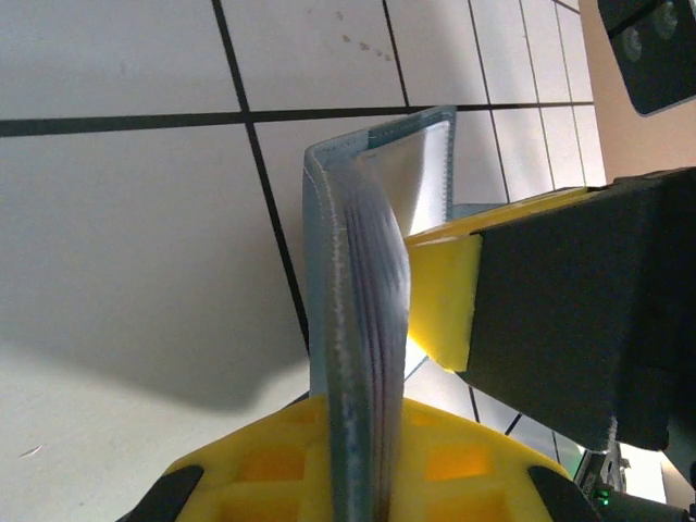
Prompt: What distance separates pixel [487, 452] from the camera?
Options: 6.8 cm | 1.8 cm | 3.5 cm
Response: 6.8 cm

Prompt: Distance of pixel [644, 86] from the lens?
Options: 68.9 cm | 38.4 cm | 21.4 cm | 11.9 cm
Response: 11.9 cm

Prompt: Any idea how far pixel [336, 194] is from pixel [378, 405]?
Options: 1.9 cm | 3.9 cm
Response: 3.9 cm

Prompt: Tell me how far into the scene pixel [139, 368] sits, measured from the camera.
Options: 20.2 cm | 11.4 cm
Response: 11.4 cm

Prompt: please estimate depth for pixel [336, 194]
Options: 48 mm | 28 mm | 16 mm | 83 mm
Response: 83 mm

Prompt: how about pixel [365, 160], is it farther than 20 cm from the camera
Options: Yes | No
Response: No

